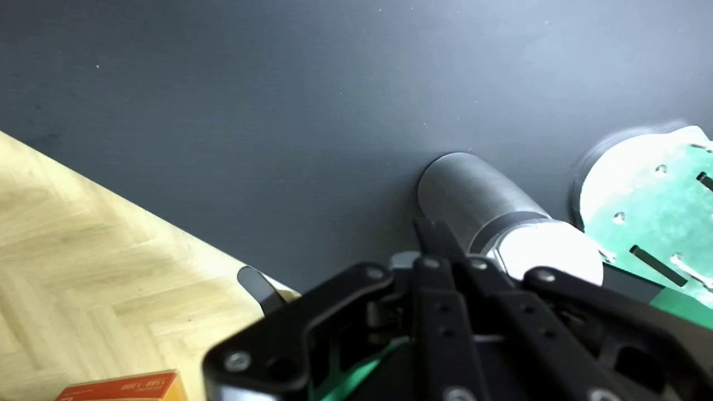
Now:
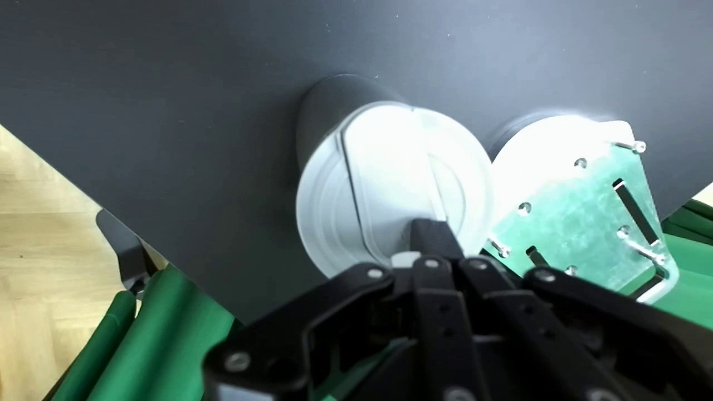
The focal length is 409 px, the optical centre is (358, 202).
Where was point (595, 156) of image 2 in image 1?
[673, 160]
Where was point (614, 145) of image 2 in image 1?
[688, 146]
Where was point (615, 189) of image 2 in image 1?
[700, 181]
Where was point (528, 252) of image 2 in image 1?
[631, 250]
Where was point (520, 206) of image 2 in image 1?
[615, 215]
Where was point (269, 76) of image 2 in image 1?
[390, 171]
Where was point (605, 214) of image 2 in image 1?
[696, 204]
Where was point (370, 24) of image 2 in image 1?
[456, 113]
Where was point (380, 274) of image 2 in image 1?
on the gripper
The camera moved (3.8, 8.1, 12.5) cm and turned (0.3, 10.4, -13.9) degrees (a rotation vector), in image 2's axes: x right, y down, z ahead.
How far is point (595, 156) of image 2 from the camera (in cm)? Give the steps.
Same point in image 1: (673, 160)
Lens distortion: small
Corrected for the turn = (673, 160) rotated by (-0.3, -10.4, 13.9) degrees = (569, 227)
Disparity in y = 227 - 156 = 71 px
Pixels from centre = 227 - 202 = 25 px
Depth = (focal length · move down - pixels from centre · move ahead) / disparity = (409 · 8.1 - 25 · 12.5) / 71 = (3312.9 - 312.5) / 71 = 3000.4 / 71 = 42.3 cm
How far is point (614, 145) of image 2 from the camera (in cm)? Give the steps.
Same point in image 1: (688, 146)
Lens distortion: small
Corrected for the turn = (688, 146) rotated by (-0.3, -10.4, 13.9) degrees = (583, 218)
Disparity in y = 218 - 145 = 73 px
Pixels from centre = 218 - 202 = 16 px
Depth = (focal length · move down - pixels from centre · move ahead) / disparity = (409 · 8.1 - 16 · 12.5) / 73 = (3312.9 - 200) / 73 = 3112.9 / 73 = 42.6 cm
